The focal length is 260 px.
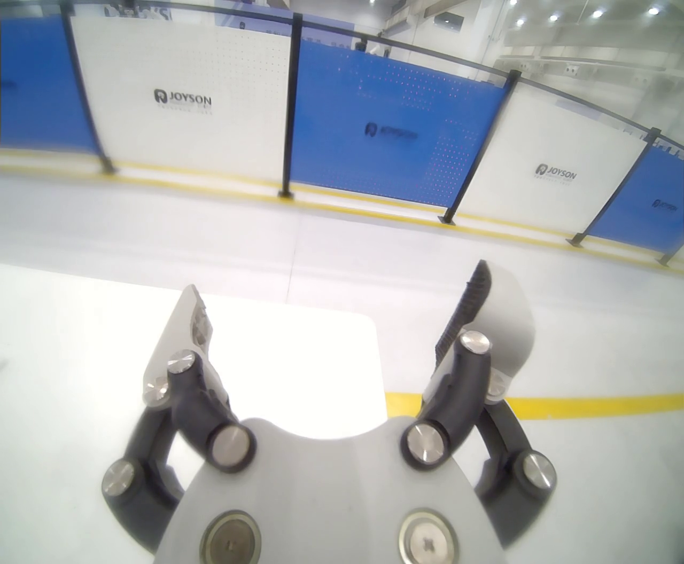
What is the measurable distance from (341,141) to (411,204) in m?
0.801

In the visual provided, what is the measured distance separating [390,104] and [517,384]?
1.839 meters

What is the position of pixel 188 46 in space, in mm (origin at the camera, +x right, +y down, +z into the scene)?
(-914, -1379, 1480)

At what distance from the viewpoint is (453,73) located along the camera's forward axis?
65.40 inches

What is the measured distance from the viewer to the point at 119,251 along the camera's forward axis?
4.440ft

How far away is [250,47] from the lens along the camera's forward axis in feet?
4.939

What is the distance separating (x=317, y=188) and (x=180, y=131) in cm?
106.7

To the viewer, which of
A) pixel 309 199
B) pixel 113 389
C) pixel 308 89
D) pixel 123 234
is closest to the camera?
pixel 113 389

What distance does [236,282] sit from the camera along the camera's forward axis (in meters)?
1.334

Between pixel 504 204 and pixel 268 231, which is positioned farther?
pixel 504 204

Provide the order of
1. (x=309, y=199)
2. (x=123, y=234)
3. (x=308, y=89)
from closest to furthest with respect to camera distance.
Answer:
1. (x=123, y=234)
2. (x=308, y=89)
3. (x=309, y=199)

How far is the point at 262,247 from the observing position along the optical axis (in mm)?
1564

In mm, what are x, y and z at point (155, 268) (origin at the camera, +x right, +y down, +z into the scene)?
(-948, -11, 1310)

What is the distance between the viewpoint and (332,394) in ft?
1.211

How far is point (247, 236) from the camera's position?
160.7 cm

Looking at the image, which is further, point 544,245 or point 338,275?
point 544,245

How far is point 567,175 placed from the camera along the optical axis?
2.102 m

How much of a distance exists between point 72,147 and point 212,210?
52.56 inches

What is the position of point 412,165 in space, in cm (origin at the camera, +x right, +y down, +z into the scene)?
(59.3, -82.9, 201.1)

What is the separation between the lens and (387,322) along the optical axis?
1.305 meters

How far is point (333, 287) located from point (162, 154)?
1714 millimetres

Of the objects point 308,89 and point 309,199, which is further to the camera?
point 309,199

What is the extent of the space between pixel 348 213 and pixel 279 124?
798 millimetres
